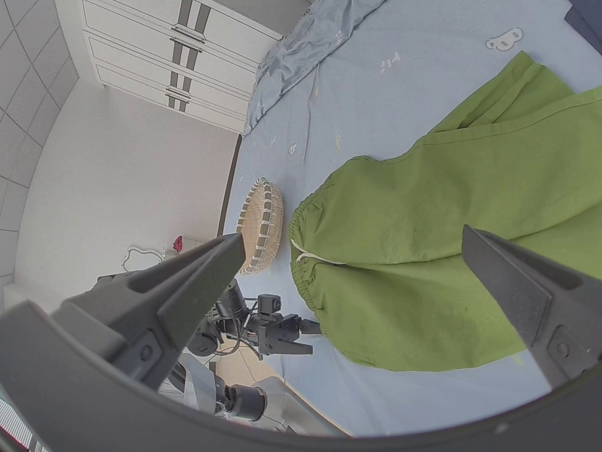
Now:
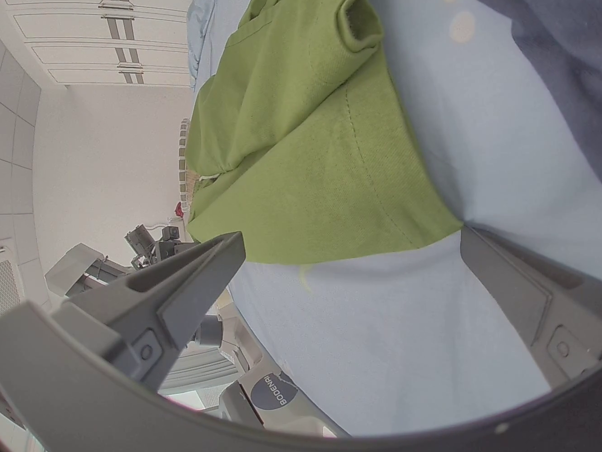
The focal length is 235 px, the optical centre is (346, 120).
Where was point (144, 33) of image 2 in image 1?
[205, 68]
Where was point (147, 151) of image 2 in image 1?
[165, 177]
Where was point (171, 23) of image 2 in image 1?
[236, 67]
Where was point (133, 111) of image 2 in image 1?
[165, 134]
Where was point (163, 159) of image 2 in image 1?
[179, 189]
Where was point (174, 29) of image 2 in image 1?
[236, 73]
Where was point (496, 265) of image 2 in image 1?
on the gripper
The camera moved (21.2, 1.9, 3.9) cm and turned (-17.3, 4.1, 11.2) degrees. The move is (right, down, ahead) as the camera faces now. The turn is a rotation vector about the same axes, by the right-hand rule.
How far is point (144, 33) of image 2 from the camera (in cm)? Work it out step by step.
Same point in image 1: (205, 68)
Lens distortion: too large to triangulate
Depth ≈ 132.9 cm
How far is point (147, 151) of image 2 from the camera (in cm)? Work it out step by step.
Same point in image 1: (165, 177)
Lens distortion: too large to triangulate
Depth ≈ 248.2 cm
